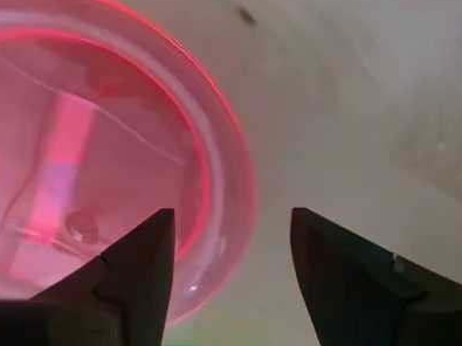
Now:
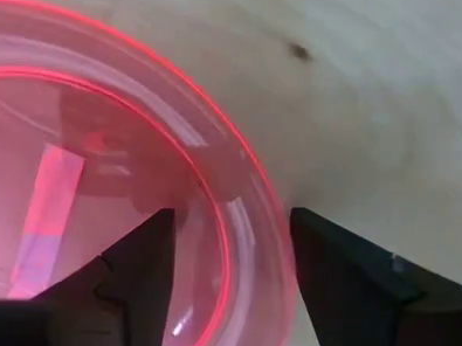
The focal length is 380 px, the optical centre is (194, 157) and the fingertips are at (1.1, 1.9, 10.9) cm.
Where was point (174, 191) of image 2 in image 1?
[167, 132]
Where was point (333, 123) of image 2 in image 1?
[275, 73]
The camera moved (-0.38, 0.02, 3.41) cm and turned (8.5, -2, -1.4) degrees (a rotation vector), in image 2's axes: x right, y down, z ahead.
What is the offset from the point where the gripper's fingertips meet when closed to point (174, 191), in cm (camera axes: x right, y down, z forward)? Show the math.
In image 1: (167, 132)
Lens distortion: small
Without the rotation = (167, 132) rotated by (-8.5, 2, 1.4) degrees = (180, 188)
Parallax in x = 180 - 174 = 6 px, too small to triangulate
Depth by eye ~ 11.5 cm
Right of the camera = (x - centre x) * depth / focal length = (174 - 194) * 11.5 / 380 = -0.6 cm
Down from the camera = (y - centre y) * depth / focal length = (191 - 157) * 11.5 / 380 = 1.0 cm
Offset = (right, down, depth) - fingertips = (-0.6, 1.0, 11.5) - (1.1, 1.9, 10.9) = (-1.7, -0.9, 0.6) cm
Between the fingers? maybe
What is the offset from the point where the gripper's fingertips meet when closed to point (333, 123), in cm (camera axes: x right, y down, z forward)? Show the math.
In image 1: (275, 73)
Lens distortion: small
Without the rotation = (275, 73) rotated by (-8.5, 2, 1.4) degrees = (288, 132)
Parallax in x = 288 - 333 = -45 px
Pixels from centre = 288 - 194 = 94 px
Depth = (focal length * move right - pixels from centre * move ahead) / parallax = (380 * (-0.38) - 94 * 3.41) / (-45) = (-144.4 - 320.54) / (-45) = -464.94 / (-45) = 10.3 cm
Right of the camera = (x - centre x) * depth / focal length = (333 - 194) * 10.3 / 380 = 3.8 cm
Down from the camera = (y - centre y) * depth / focal length = (123 - 157) * 10.3 / 380 = -0.9 cm
Offset = (right, down, depth) - fingertips = (3.8, -0.9, 10.3) - (1.1, 1.9, 10.9) = (2.7, -2.8, -0.6) cm
Between the fingers? no
